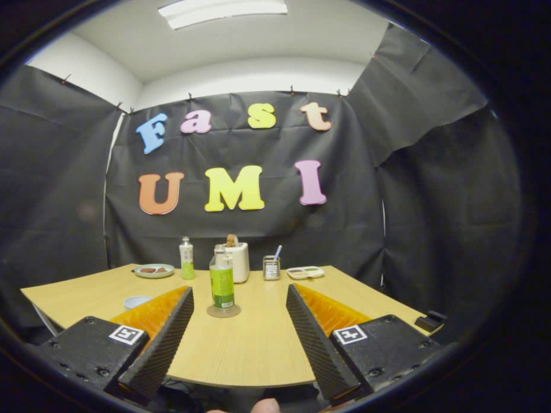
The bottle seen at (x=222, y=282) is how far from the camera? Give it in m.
0.45 m.
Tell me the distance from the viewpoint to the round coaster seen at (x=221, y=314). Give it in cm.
40 cm.
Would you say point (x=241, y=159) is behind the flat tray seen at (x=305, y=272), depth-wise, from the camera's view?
Yep.
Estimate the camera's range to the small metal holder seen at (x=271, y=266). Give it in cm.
77 cm.
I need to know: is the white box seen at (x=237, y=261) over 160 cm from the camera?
Nope.
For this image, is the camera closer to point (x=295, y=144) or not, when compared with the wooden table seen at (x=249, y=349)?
Nope.
